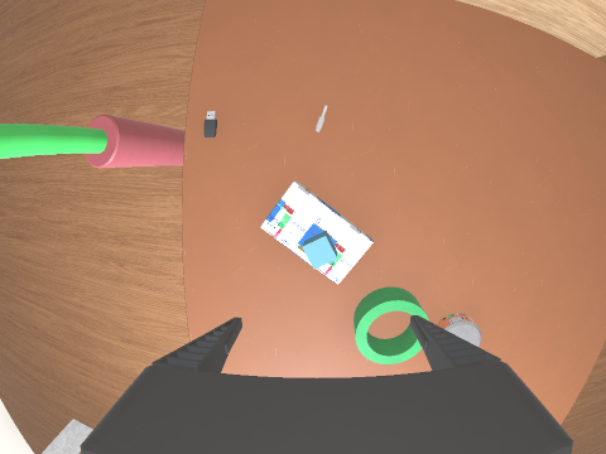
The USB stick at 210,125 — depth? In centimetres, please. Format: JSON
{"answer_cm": 39}

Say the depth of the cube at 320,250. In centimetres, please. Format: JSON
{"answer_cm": 36}

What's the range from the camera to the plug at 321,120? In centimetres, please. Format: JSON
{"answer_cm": 38}

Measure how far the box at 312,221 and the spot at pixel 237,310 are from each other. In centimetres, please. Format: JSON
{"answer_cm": 19}

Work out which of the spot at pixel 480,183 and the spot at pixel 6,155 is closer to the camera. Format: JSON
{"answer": "spot at pixel 6,155"}

